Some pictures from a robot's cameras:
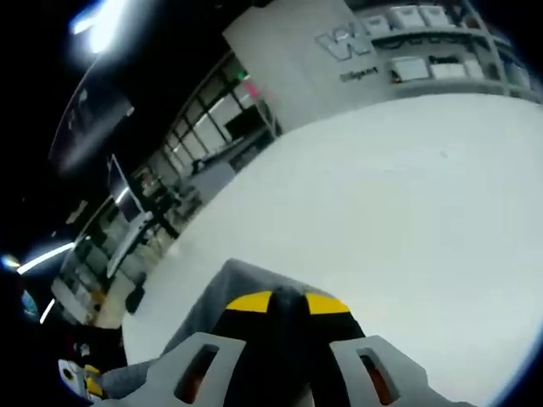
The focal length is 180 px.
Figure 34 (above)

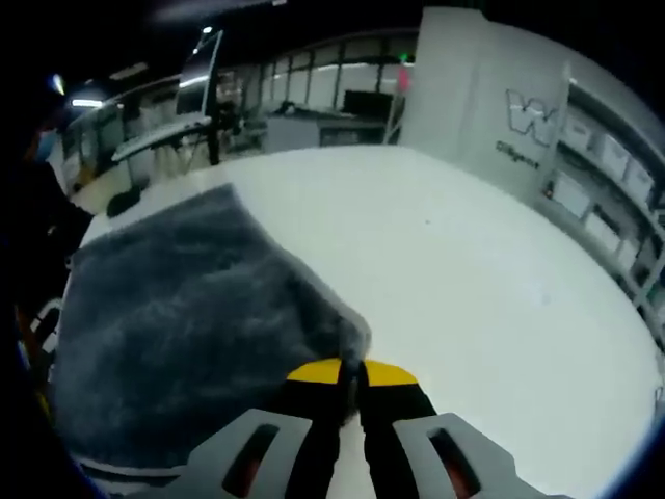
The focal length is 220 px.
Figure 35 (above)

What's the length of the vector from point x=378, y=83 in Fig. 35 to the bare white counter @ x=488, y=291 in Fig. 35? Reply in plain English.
About 3.77 m, straight-line.
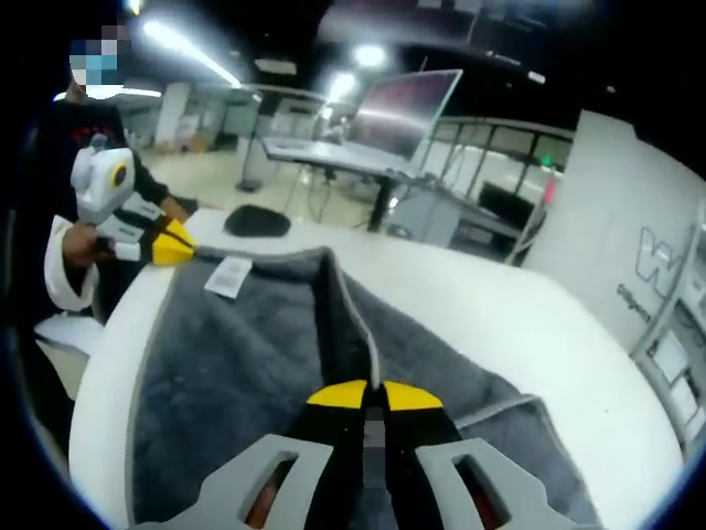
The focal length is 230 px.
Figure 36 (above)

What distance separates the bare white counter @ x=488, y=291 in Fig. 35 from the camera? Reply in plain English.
Estimated at 0.23 m.
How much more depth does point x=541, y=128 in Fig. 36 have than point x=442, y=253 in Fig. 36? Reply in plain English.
Point x=541, y=128 in Fig. 36 is farther by 1.76 m.
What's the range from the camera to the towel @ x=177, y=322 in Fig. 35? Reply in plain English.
0.13 m or so.
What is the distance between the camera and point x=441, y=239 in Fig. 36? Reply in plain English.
The camera is 2.06 m from point x=441, y=239 in Fig. 36.
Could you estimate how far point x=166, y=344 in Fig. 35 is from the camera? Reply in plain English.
I'd say 0.11 m.
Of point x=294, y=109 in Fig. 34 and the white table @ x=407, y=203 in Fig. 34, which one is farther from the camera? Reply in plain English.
That's point x=294, y=109 in Fig. 34.
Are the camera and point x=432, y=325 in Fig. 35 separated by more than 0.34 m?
no
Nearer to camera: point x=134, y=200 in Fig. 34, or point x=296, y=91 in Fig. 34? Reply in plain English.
Point x=134, y=200 in Fig. 34 is in front.
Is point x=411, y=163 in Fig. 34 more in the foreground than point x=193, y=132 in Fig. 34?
yes
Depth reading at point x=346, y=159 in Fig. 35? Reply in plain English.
It's about 0.57 m away.
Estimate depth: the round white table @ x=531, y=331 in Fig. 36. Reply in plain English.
About 0.31 m from the camera.
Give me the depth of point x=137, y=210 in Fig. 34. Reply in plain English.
Estimated at 0.44 m.
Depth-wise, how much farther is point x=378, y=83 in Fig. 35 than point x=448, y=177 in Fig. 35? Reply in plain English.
Something like 2.07 m.
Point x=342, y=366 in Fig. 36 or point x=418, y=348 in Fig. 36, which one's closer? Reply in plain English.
The closer one is point x=342, y=366 in Fig. 36.
